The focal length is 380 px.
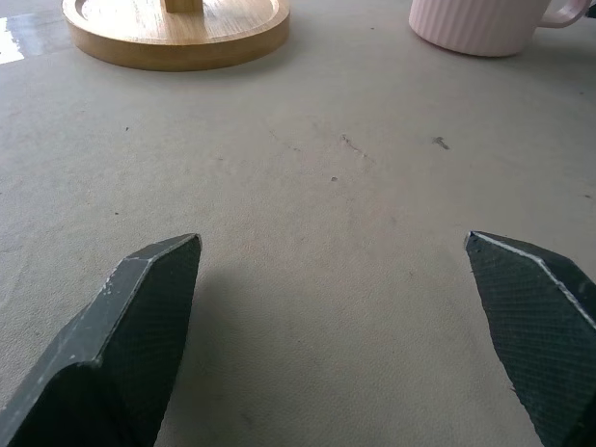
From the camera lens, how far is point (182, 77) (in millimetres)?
193

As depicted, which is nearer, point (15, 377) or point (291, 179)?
point (15, 377)

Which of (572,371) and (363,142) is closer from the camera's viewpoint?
(572,371)

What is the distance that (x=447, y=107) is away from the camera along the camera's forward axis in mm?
190

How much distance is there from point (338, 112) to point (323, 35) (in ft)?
0.310

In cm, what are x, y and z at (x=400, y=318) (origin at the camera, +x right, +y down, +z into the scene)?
(2.8, 2.6, 10.4)

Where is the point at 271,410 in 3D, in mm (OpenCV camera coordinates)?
(-6, 43, 86)

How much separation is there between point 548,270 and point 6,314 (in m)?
0.125

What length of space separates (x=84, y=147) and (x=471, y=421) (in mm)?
157

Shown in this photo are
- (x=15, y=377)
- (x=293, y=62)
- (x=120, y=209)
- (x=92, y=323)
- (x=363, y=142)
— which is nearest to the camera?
(x=92, y=323)

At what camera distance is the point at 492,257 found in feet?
0.297

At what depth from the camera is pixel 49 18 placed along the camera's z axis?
0.762 feet

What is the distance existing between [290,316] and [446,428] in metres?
0.045

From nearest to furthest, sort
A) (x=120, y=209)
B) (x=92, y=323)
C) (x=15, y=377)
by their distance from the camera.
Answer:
1. (x=92, y=323)
2. (x=15, y=377)
3. (x=120, y=209)

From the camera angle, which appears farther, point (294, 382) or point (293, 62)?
point (293, 62)

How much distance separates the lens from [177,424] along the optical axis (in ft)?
0.270

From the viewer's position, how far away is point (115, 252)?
0.371 ft

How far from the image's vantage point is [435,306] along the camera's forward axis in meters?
0.107

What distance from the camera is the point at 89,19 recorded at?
0.201 m

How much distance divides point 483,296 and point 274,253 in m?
0.059

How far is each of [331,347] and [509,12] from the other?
0.716 ft

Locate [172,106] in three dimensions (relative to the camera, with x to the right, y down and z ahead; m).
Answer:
(-0.057, -0.054, 0.173)

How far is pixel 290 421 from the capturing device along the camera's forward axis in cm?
8.5
